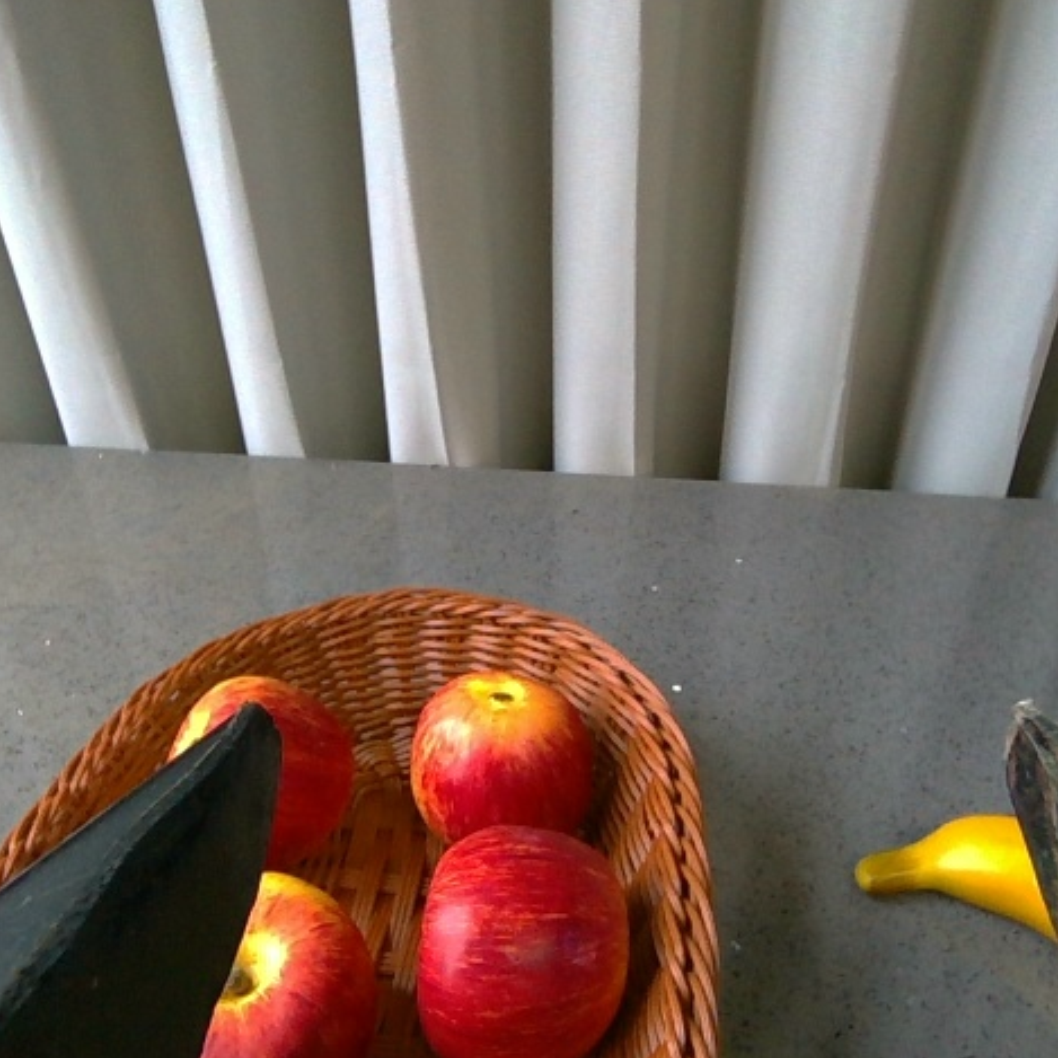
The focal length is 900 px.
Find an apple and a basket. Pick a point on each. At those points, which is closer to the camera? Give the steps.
Apple: at (522, 962), depth ≈ 25.1 cm
Basket: at (371, 653), depth ≈ 43.0 cm
Compare the depths: 25.1 < 43.0
Closer: apple
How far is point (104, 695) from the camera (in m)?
0.484
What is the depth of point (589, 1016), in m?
0.255
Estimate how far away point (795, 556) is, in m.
0.603
